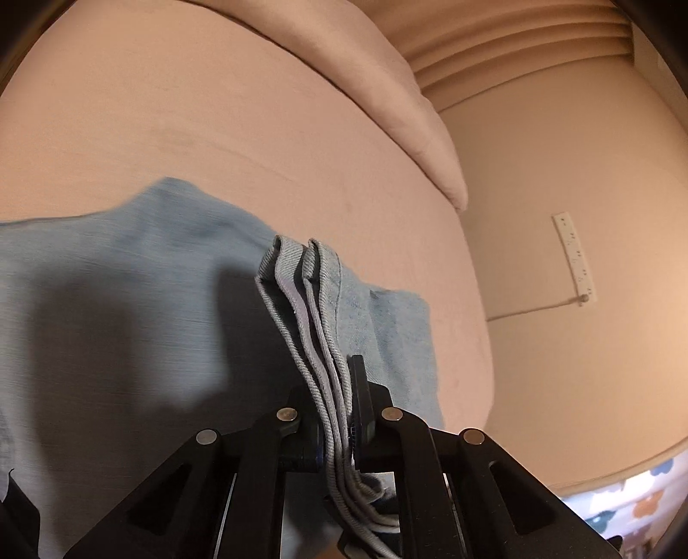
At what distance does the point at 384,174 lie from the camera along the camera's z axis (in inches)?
16.15

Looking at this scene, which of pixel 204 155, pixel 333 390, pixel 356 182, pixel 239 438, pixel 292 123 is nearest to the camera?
pixel 239 438

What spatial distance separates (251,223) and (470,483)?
186mm

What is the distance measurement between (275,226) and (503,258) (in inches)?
43.03

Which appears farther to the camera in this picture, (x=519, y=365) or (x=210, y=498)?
(x=519, y=365)

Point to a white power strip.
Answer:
[574,257]

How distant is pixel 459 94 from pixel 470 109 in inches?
4.04

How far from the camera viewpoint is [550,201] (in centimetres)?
85.5

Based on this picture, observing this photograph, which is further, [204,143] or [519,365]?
[519,365]

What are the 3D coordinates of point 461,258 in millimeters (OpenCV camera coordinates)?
(325, -93, 669)

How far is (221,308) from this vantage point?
141 mm

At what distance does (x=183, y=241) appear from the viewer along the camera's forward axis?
0.425 ft

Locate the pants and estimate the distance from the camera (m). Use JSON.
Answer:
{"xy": [128, 310], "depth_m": 0.099}

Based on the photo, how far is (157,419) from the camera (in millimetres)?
96

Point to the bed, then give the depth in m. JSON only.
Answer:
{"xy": [214, 128], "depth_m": 0.172}

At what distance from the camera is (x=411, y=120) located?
455 millimetres

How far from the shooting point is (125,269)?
100 millimetres

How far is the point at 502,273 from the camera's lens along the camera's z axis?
99.0 centimetres

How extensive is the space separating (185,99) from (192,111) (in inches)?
0.66

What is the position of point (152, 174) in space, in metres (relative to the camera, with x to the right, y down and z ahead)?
(-0.122, -0.076, 0.126)
